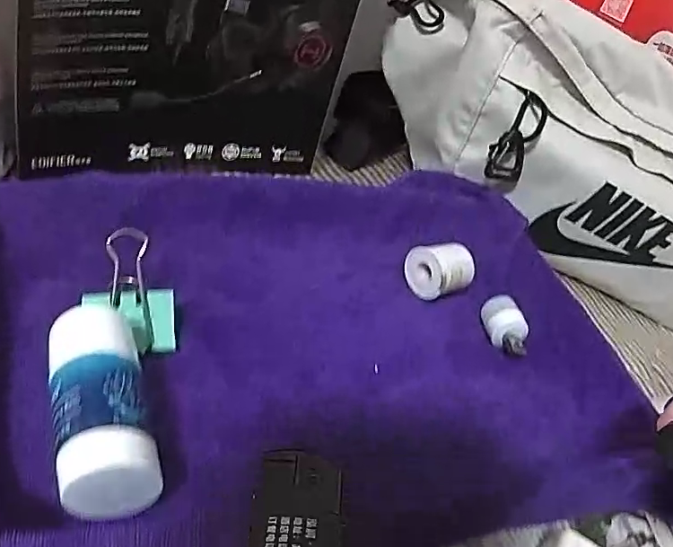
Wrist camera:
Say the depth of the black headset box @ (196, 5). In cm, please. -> 30.0
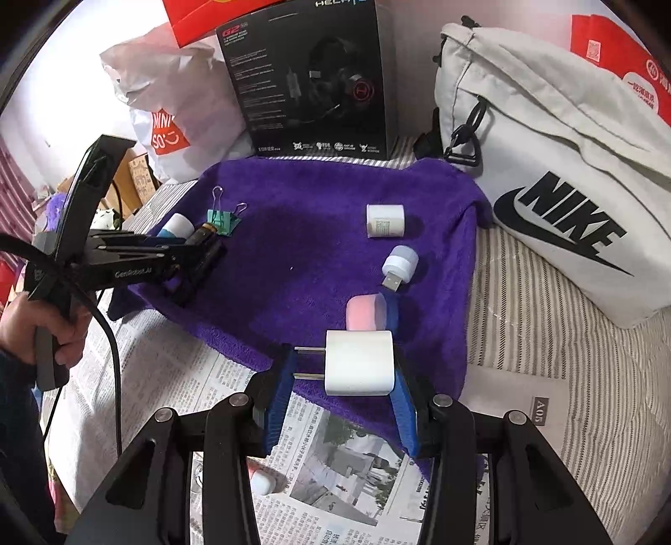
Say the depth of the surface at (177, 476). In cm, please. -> 4.4
